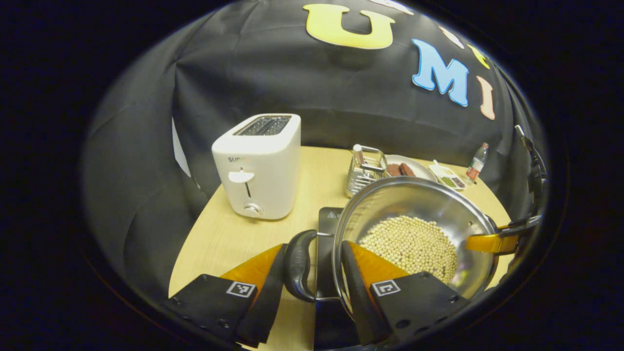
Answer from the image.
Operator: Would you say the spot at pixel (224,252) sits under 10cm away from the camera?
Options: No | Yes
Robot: No
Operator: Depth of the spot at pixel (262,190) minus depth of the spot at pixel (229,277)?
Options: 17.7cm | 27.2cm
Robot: 17.7cm
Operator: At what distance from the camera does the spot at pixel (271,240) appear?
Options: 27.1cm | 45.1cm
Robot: 27.1cm
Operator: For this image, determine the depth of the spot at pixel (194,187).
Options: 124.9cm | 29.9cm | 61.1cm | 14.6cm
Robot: 61.1cm
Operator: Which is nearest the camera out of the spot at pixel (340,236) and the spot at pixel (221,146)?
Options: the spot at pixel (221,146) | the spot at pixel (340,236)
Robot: the spot at pixel (340,236)
